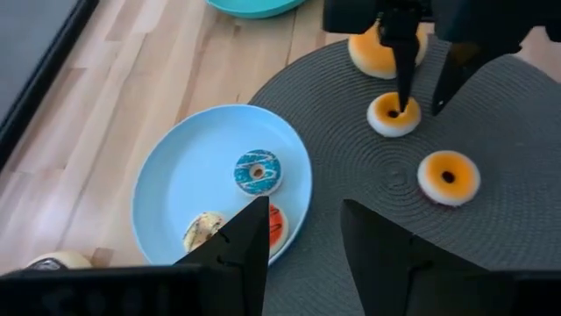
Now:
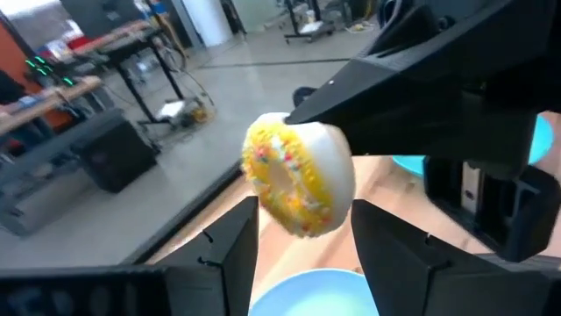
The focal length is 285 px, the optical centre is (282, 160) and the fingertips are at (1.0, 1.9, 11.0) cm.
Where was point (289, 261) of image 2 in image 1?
[158, 114]
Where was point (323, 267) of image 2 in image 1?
[187, 115]
